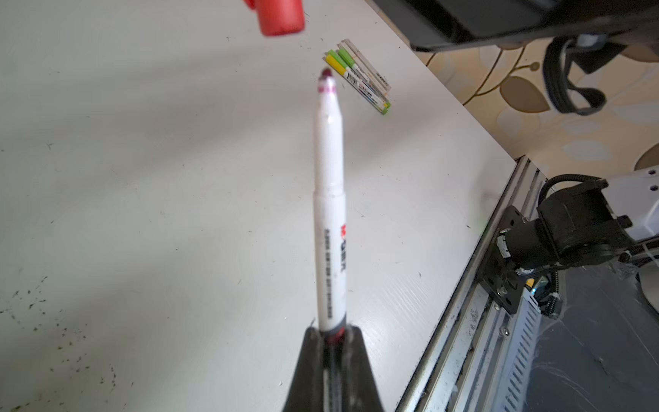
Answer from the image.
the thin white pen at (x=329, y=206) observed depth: 0.083 meters
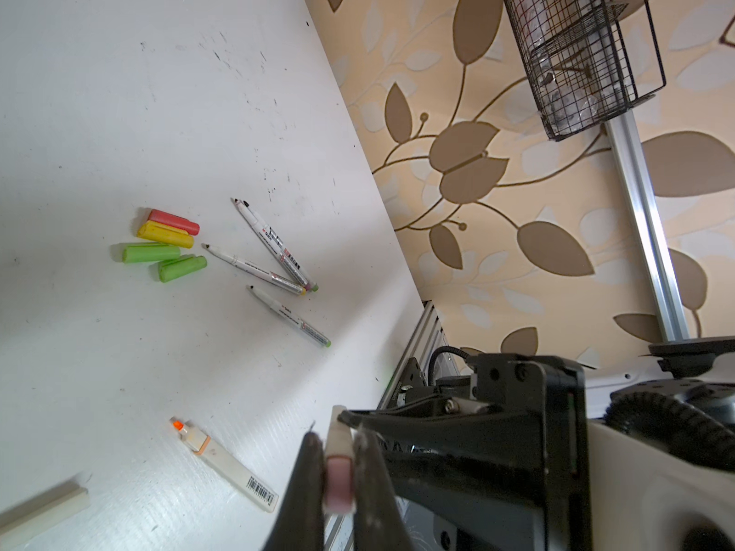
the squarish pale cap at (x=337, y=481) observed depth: 0.079 meters
